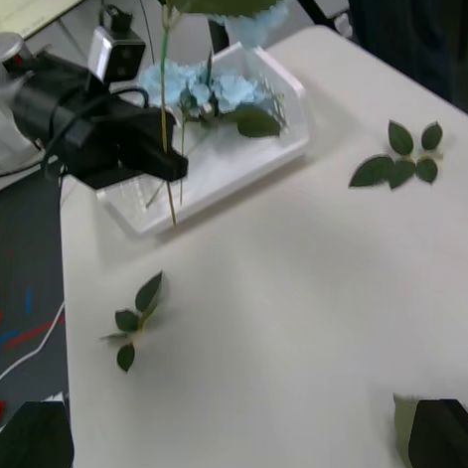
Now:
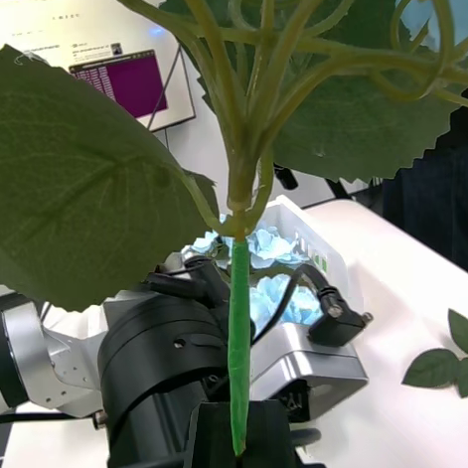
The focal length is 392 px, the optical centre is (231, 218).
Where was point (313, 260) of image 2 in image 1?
[275, 96]
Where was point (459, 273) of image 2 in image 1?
[410, 86]
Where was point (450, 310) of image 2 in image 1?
[391, 121]
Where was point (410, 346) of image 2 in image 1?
[358, 156]
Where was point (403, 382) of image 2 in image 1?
[350, 184]
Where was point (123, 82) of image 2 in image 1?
out of view
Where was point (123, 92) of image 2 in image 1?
out of view
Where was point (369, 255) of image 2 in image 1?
[332, 82]
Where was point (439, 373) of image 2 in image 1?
[377, 173]
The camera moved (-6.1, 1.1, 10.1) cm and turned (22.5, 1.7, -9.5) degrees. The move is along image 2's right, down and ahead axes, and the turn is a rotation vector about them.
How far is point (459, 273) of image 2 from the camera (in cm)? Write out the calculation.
Match in image 1: (410, 86)
Lens distortion: small
Without the rotation = (410, 86) rotated by (-22.5, -1.7, 9.5) degrees = (396, 273)
Disparity in x = 396 - 459 = -63 px
Pixels from centre = 396 - 231 = 165 px
Depth = (focal length * move right - pixels from centre * move ahead) / disparity = (392 * (-6.1) - 165 * 10.1) / (-63) = (-2391.2 - 1666.5) / (-63) = -4057.7 / (-63) = 64.4 cm
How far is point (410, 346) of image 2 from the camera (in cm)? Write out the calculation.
Match in image 1: (358, 156)
Lens distortion: small
Without the rotation = (358, 156) rotated by (-22.5, -1.7, 9.5) degrees = (344, 333)
Disparity in x = 344 - 410 = -66 px
Pixels from centre = 344 - 231 = 113 px
Depth = (focal length * move right - pixels from centre * move ahead) / disparity = (392 * (-6.1) - 113 * 10.1) / (-66) = (-2391.2 - 1141.3) / (-66) = -3532.5 / (-66) = 53.5 cm
